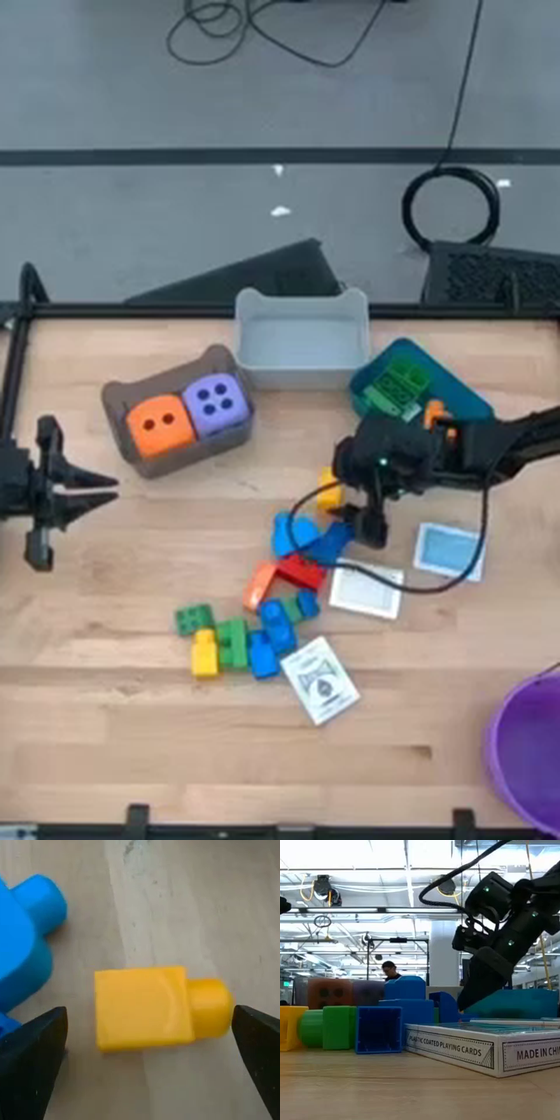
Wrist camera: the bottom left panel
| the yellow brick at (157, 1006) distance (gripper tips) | 0.6 cm |
